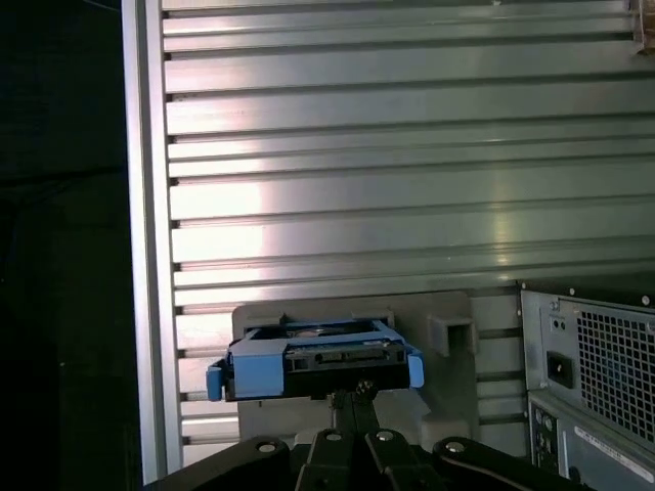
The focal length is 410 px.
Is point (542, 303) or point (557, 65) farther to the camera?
point (557, 65)

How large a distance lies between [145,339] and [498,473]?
0.342 meters

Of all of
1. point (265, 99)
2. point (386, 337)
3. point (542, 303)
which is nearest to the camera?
point (386, 337)

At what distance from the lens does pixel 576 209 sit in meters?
0.382

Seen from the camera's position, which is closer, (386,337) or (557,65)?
(386,337)

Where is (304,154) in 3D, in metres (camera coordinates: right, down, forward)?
(-0.020, -0.090, 0.379)

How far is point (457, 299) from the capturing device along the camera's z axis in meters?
0.372

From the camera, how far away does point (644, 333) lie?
0.244 meters

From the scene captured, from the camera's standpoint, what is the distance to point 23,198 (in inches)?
46.15

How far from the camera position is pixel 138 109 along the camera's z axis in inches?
14.83

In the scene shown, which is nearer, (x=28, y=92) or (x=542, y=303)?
(x=542, y=303)

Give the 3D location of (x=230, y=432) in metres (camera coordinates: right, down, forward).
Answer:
(-0.087, 0.165, 0.368)

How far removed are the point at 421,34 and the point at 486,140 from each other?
0.119 meters

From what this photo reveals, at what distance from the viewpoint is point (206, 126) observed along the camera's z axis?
0.379m

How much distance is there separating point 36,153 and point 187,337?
45.46 inches

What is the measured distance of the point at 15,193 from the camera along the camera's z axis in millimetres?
1171

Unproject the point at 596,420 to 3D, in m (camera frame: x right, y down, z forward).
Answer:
(0.196, 0.124, 0.292)

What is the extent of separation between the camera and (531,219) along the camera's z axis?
0.381 m

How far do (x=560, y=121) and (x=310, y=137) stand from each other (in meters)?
0.239

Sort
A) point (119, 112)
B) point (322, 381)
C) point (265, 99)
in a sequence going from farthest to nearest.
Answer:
point (119, 112) > point (265, 99) > point (322, 381)

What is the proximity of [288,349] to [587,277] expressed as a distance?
1.006ft

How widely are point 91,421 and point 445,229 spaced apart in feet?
3.977

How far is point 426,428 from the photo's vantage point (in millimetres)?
231
